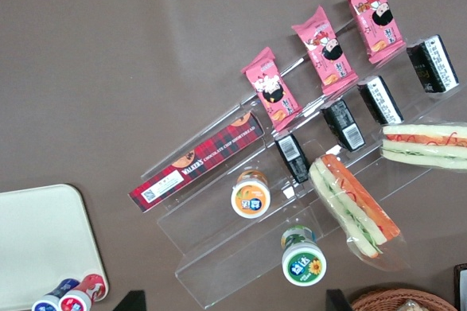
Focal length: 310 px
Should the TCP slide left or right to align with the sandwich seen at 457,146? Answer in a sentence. To line up with the sandwich seen at 457,146, the gripper must shift right.
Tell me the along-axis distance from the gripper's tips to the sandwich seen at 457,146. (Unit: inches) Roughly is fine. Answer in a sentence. The approach depth from the fingertips to the sandwich seen at 457,146 is about 8 inches.
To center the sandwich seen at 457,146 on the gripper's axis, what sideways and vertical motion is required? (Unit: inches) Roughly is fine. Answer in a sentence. The alignment correction needed for the sandwich seen at 457,146 in the tool frame is 9 inches to the right and 3 inches up.
